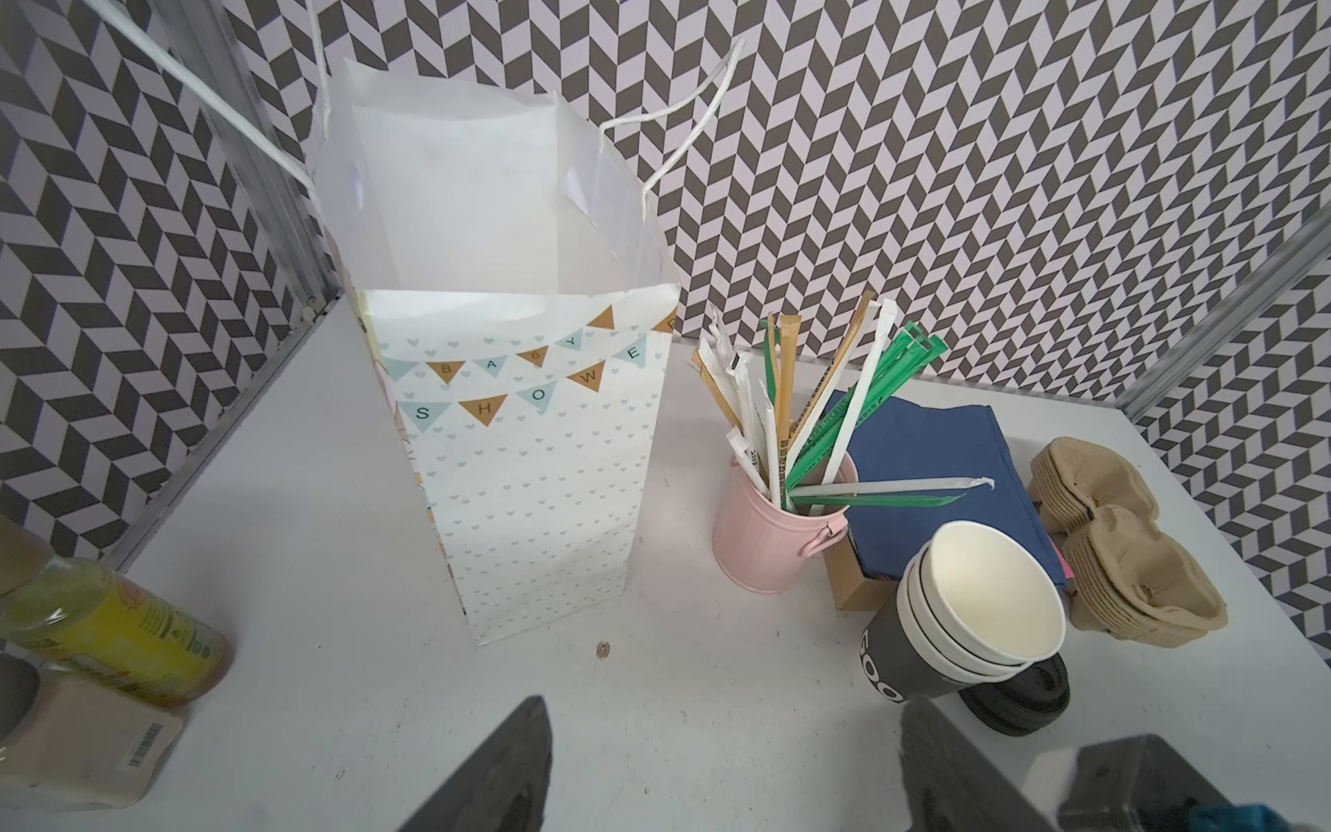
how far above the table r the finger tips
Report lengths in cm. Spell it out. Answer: Twenty-seven centimetres.
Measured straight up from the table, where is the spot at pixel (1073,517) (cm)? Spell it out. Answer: Five centimetres.
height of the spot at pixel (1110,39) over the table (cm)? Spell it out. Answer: Thirty-seven centimetres.
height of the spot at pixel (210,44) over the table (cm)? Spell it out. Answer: Twenty-one centimetres.
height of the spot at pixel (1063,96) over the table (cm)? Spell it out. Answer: Thirty-two centimetres.
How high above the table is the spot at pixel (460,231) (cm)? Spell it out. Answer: Nineteen centimetres.
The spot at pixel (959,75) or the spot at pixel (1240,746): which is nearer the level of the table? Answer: The spot at pixel (1240,746).
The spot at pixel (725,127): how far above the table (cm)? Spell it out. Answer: Twenty-three centimetres.
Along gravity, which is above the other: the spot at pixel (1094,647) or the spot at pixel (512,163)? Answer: The spot at pixel (512,163).
